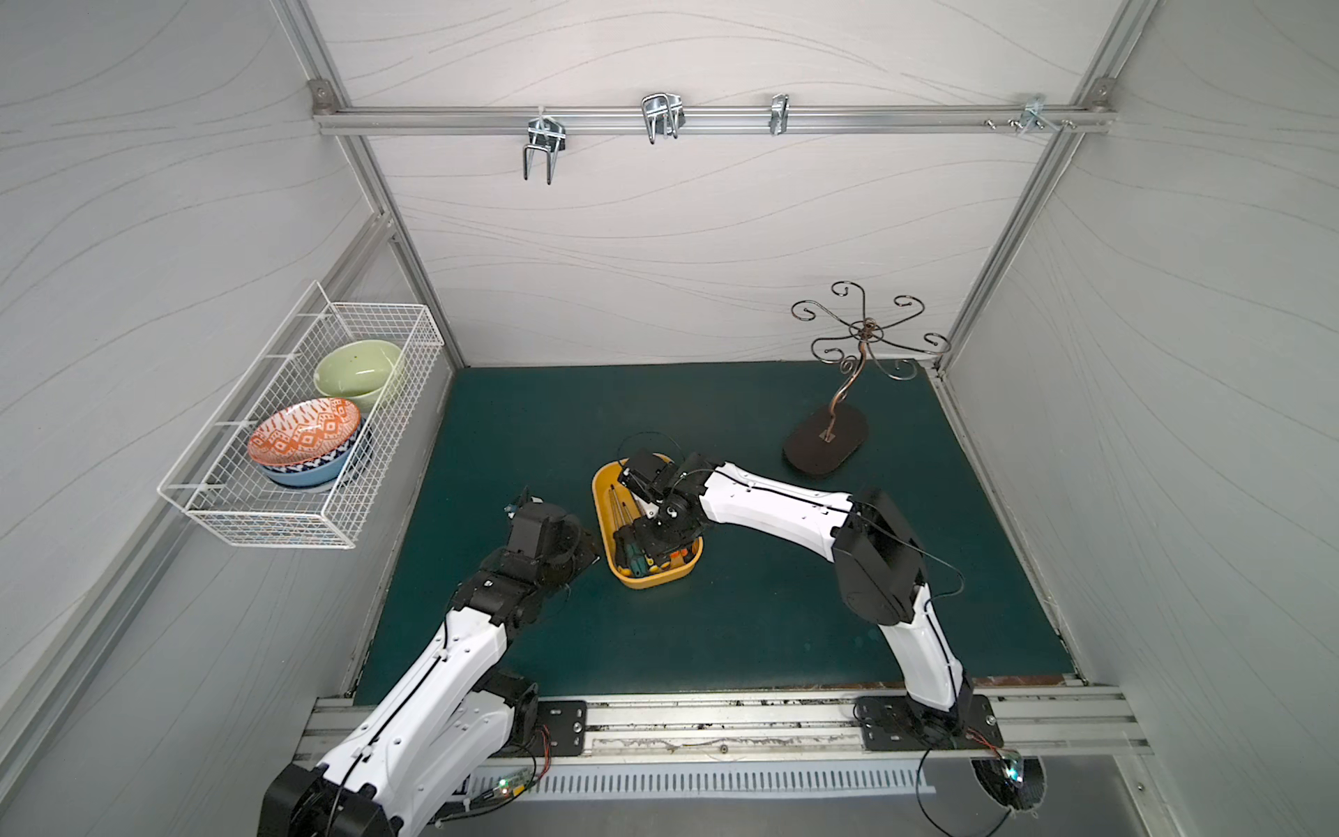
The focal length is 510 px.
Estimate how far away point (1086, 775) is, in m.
0.719
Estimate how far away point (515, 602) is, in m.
0.573
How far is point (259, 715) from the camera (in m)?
0.670
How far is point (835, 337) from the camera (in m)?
0.849
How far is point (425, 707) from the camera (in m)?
0.468
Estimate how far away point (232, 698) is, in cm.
63.6
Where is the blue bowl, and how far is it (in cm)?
(316, 471), 58.3 cm
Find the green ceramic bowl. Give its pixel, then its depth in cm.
(359, 371), 74.9 cm
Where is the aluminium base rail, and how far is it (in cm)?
(651, 733), 75.8 cm
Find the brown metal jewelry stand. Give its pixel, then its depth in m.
(830, 439), 1.072 m
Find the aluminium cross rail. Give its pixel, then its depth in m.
(328, 120), 0.782 m
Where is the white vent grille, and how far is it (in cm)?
(754, 779), 71.5 cm
